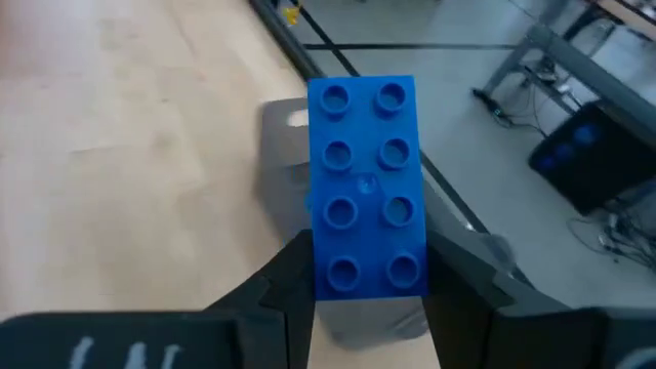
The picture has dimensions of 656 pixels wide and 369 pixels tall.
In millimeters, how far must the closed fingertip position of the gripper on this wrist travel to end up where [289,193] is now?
133

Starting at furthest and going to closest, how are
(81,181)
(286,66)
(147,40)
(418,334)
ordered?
(286,66) > (147,40) > (81,181) > (418,334)

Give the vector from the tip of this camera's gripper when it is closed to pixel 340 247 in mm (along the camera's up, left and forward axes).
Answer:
(2, 8, -16)

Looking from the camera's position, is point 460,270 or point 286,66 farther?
point 286,66

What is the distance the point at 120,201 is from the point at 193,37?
24.4 cm

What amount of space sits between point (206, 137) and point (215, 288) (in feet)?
0.48

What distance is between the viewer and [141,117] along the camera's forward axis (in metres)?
0.31

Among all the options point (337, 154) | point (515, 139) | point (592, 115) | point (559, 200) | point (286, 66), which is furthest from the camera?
point (515, 139)

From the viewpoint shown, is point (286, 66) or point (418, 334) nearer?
point (418, 334)

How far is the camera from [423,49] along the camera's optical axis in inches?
102.01

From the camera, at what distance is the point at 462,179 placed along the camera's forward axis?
5.796ft

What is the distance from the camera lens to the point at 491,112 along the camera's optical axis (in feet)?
7.63

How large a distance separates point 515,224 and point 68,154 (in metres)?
1.84

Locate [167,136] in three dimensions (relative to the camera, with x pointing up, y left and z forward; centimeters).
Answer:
(4.6, 14.9, 30.4)

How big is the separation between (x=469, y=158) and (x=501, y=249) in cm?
181.4

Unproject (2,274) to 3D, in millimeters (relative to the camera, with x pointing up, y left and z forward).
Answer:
(-54, 202, 204)

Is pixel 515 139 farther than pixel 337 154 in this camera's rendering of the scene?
Yes

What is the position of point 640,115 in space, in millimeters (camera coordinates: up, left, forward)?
(376, -1626, 1735)

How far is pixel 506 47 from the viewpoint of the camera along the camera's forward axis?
3.20m

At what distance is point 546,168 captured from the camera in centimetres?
202.9

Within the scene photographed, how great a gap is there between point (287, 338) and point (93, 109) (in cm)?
32.4

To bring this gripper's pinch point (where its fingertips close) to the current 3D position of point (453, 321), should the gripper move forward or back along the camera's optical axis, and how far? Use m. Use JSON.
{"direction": "back", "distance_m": 0.035}

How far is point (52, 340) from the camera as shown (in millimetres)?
36

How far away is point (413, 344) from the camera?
261 millimetres

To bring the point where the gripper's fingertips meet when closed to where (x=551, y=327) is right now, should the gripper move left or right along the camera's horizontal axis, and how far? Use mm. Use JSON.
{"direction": "right", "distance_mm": 20}

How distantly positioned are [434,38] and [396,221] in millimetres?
3059

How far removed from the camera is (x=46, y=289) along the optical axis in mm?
206
